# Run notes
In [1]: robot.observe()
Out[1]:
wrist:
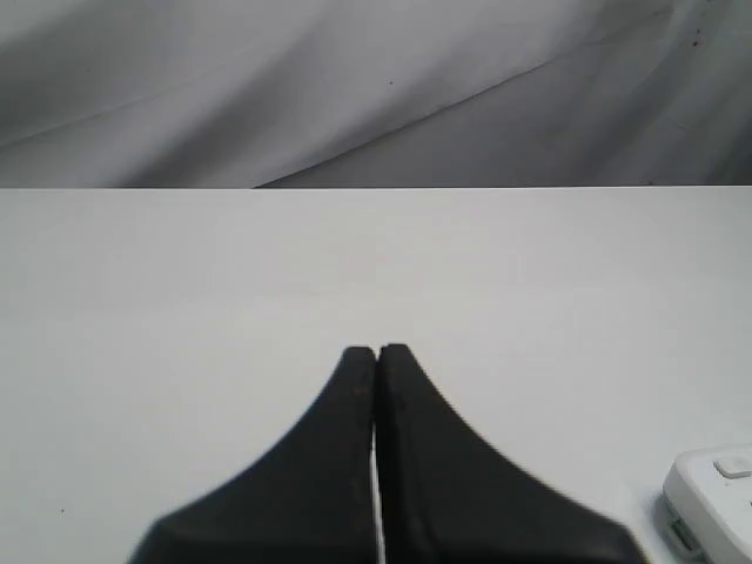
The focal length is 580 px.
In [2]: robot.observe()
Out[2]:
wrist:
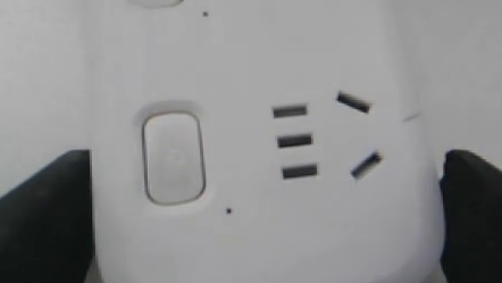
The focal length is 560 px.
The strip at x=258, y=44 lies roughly 0.036 meters from the fingertips.
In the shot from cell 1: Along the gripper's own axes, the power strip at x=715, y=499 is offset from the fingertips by 0.165 meters to the right, 0.140 meters down and 0.125 meters forward.
